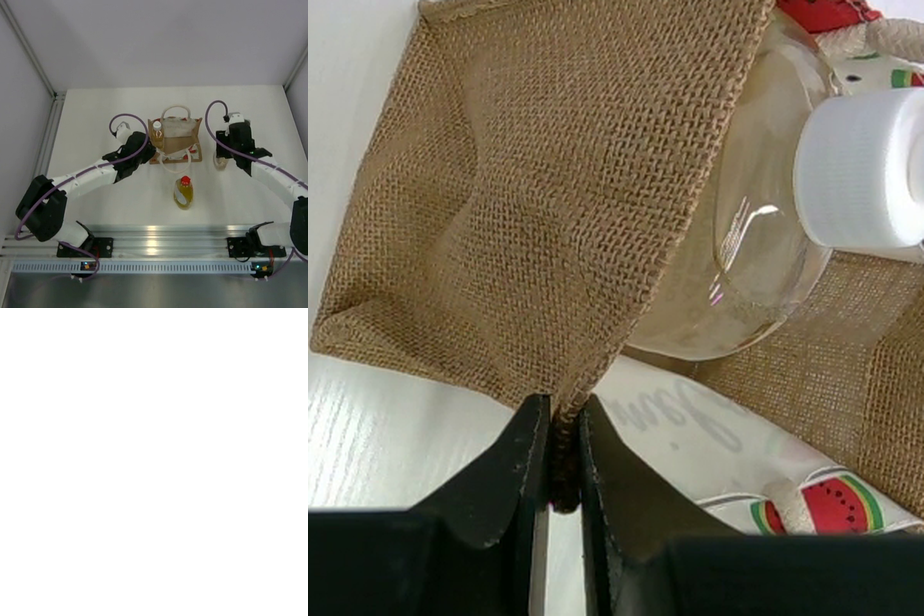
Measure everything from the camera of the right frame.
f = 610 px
<question>hand lined up w/ the white cap at column 889, row 164 to within 2 inches? True or false?</question>
<answer>false</answer>
<question>Given the gripper's current pointing direction, how far ahead of the fingertips is the white cap at column 889, row 164, in inches? Answer in a sentence.</question>
<answer>The approach-axis offset between the TCP and the white cap at column 889, row 164 is 0.5 inches.</answer>
